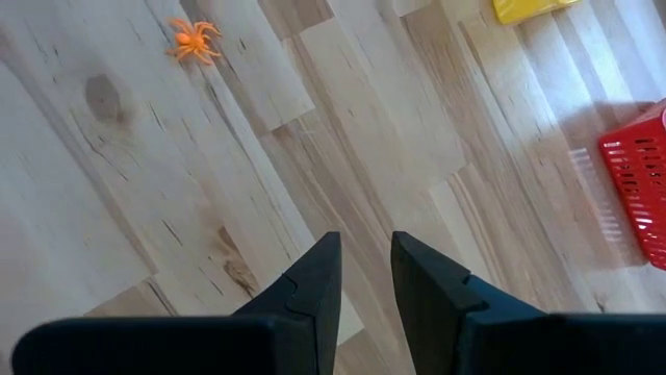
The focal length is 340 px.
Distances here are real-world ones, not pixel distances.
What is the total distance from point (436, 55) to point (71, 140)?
0.794ft

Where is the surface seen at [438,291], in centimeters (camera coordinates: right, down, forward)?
(2.0, 2.1, 7.0)

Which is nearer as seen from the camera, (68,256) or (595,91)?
(68,256)

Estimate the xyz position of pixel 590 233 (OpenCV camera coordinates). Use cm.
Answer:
(21.1, 3.9, 28.2)

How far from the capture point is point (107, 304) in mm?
188

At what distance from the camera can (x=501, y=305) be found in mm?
62

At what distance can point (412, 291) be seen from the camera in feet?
0.281

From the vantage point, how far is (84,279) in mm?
186

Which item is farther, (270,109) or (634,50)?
(634,50)

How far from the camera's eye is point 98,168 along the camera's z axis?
0.190 metres

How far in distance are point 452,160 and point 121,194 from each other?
0.715ft

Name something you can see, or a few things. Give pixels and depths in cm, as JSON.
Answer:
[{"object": "orange spider", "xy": [193, 39], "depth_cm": 20.4}]

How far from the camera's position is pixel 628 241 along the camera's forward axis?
0.961 feet

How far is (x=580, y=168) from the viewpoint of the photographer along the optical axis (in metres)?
0.282

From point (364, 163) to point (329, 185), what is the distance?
1.17 inches

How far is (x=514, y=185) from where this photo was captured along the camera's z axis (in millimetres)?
264

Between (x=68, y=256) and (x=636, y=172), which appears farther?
(x=636, y=172)

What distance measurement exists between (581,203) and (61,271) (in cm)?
36.9
